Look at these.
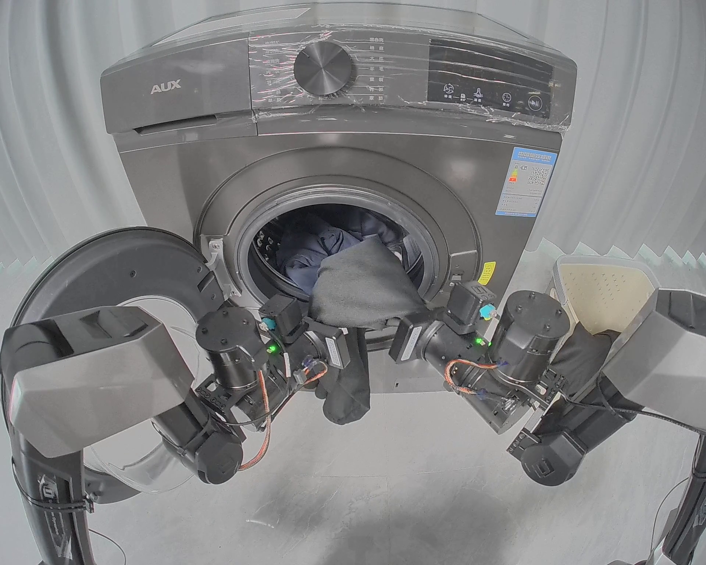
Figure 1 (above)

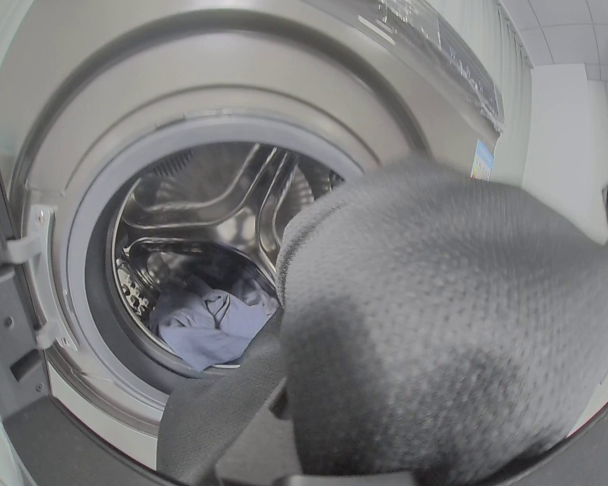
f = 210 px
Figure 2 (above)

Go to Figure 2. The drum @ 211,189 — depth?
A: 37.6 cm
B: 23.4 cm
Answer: A: 37.6 cm
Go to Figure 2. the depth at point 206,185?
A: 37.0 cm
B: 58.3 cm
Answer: A: 37.0 cm
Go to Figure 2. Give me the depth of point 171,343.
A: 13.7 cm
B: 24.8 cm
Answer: B: 24.8 cm
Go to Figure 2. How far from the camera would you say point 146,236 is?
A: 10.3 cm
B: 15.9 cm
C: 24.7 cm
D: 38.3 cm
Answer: D: 38.3 cm
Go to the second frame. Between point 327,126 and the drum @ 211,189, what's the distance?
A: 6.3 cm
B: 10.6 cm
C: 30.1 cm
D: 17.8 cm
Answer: C: 30.1 cm
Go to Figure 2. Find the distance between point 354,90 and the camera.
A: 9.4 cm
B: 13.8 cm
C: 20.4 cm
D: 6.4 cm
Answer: B: 13.8 cm
